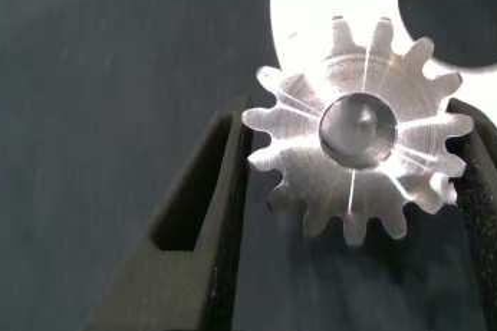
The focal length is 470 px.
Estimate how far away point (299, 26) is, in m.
0.16
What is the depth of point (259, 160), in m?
0.10
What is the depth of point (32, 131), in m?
0.16
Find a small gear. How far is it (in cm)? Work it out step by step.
Location: (358, 123)
Edge pixels: (273, 192), (448, 73)
Size in the image = sqrt((448 - 273)^2 + (192 - 73)^2) = 212 px
Physical size ≈ 4.6 cm
Depth = focal length * physical size / size in the image = 470 * 4.6 / 212 = 10.2 cm
